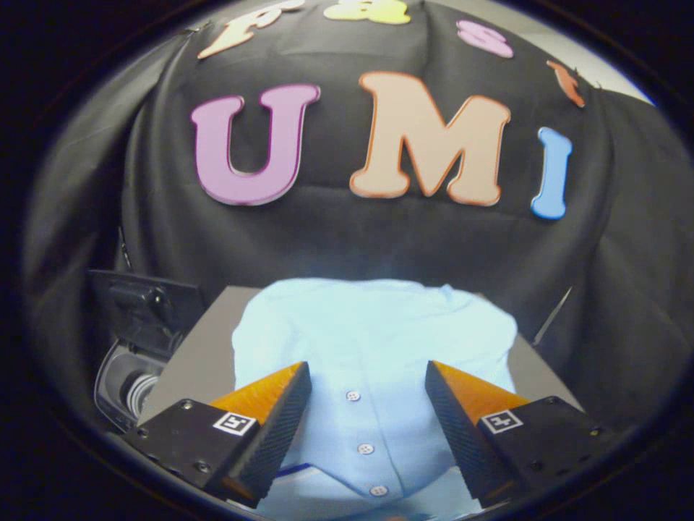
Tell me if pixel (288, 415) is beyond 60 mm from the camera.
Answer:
Yes.
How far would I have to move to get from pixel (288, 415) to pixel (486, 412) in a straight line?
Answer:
93 mm.
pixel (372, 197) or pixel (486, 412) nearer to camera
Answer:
Pixel (486, 412).
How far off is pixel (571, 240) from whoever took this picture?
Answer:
447 mm.
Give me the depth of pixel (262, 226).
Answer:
468 mm.
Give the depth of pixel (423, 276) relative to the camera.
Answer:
507 mm.
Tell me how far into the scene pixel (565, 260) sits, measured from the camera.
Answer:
477 mm.
